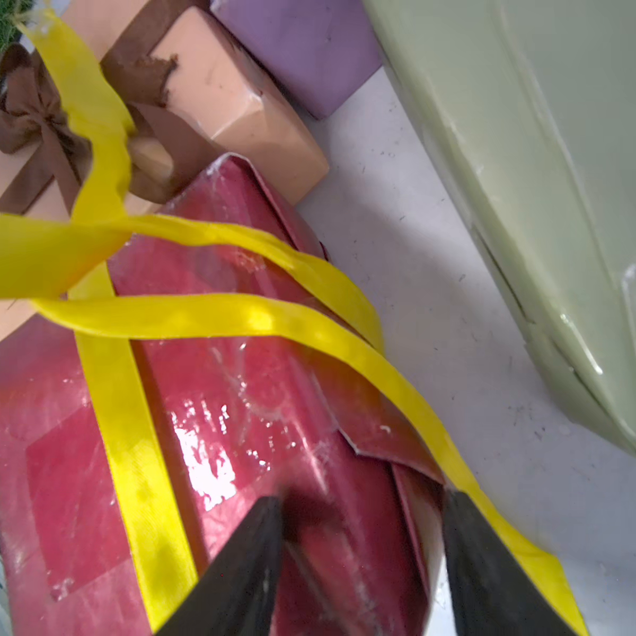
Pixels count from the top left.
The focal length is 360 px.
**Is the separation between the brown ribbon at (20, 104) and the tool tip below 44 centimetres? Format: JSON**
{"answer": true}

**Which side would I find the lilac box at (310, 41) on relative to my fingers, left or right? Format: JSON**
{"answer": "left"}

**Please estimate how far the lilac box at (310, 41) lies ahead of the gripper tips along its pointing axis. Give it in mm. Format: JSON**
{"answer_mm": 115}

